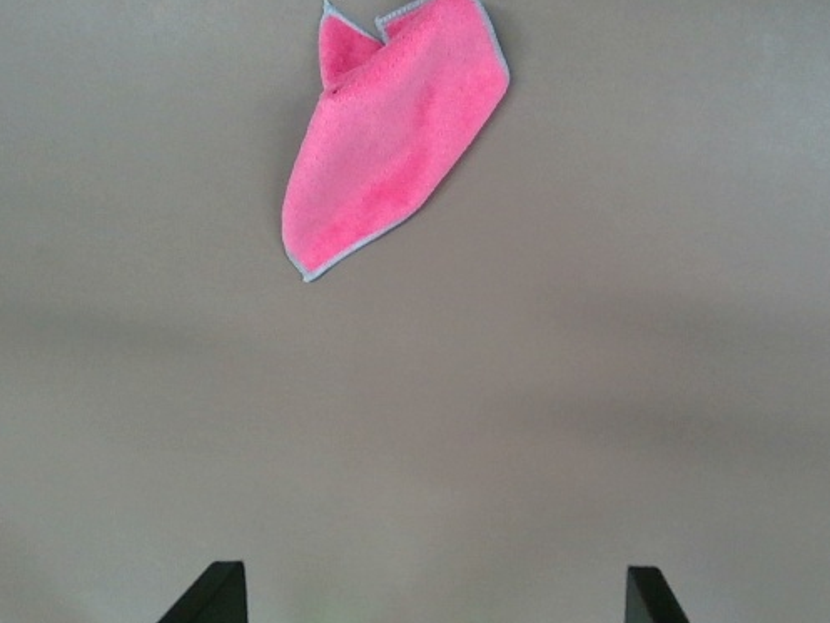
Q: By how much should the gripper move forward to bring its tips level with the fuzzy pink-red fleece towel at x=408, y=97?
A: 34.1 centimetres in the pointing direction.
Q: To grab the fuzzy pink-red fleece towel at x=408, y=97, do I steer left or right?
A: Left, no doubt.
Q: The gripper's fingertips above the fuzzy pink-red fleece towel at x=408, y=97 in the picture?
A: No.
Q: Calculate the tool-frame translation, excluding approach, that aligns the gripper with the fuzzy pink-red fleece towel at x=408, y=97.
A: Go 4.3 centimetres left and 20.4 centimetres up.
